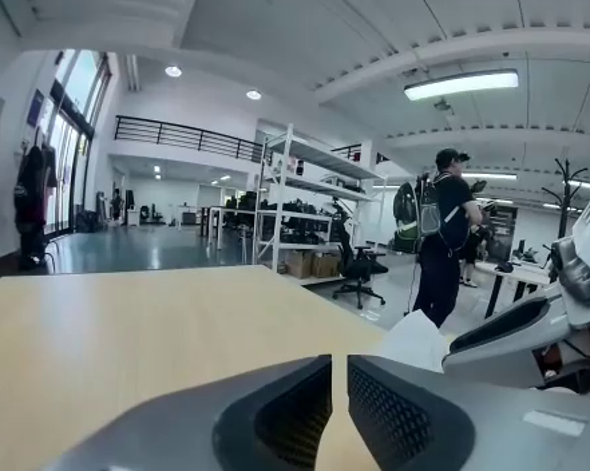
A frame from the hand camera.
Question: Who is nearer to the camera, the spot at (x=242, y=305) or the spot at (x=323, y=91)? Answer in a sentence.
Answer: Checking the spot at (x=242, y=305) against the spot at (x=323, y=91), the one with less depth is the spot at (x=242, y=305).

Question: How far back from the lens is the spot at (x=430, y=106)? Answer in a sentence.
Answer: The camera sees the spot at (x=430, y=106) at a depth of 231 cm.

Question: How far is the spot at (x=242, y=305) from the spot at (x=444, y=257)? Answer in a sentence.
Answer: The spot at (x=242, y=305) and the spot at (x=444, y=257) sit about 111 cm from each other.

